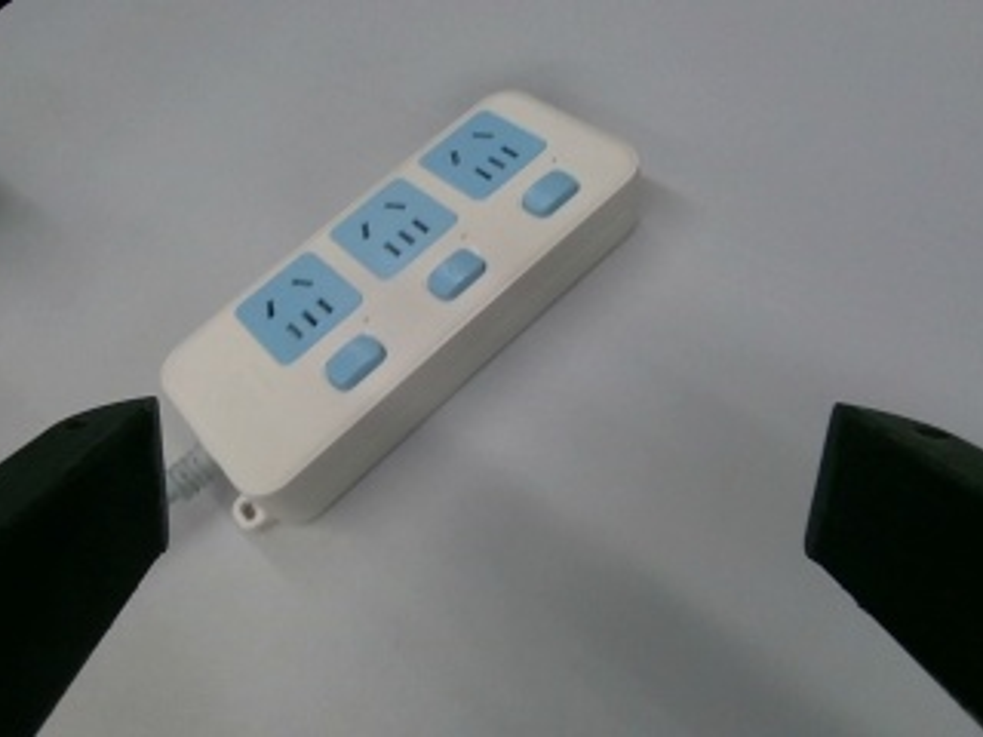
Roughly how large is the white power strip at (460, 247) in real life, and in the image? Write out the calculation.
Actual size ~ 16.5 cm
Opposite edges: (215, 458), (598, 130)
Size in pixels = sqrt((598 - 215)**2 + (458 - 130)**2) = 504 px
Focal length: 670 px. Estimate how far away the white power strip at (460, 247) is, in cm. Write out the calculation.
Distance from the camera = focal length * actual size / size in pixels = 670 * 16.5 / 504 = 21.9 cm
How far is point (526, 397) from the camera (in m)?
0.215
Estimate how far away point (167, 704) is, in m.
0.195
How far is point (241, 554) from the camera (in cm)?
21.4
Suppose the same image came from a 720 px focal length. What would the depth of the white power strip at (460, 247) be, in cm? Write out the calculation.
Distance from the camera = focal length * actual size / size in pixels = 720 * 16.5 / 504 = 23.6 cm
